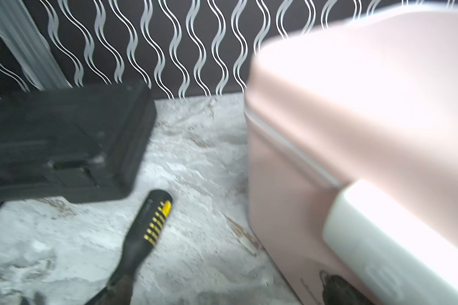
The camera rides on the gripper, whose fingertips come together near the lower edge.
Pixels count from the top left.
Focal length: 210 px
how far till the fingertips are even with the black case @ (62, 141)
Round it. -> 15 centimetres.
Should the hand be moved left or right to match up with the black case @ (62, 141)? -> Left.
